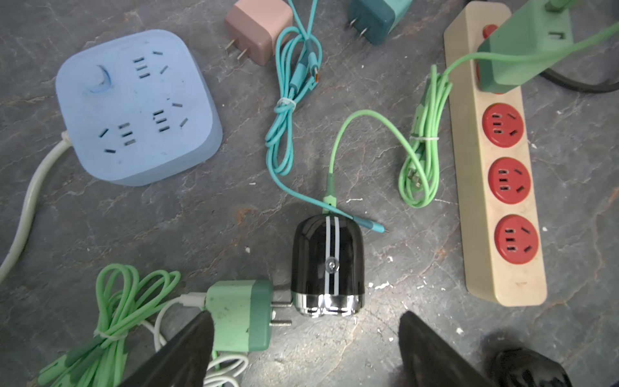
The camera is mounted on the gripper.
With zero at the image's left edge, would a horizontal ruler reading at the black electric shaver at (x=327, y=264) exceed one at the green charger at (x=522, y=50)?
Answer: no
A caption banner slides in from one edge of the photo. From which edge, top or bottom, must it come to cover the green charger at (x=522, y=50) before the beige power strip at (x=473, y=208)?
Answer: top
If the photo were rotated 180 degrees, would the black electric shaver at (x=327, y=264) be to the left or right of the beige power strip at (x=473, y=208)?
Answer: right
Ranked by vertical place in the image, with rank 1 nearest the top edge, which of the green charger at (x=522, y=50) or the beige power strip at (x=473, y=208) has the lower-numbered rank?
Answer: the green charger
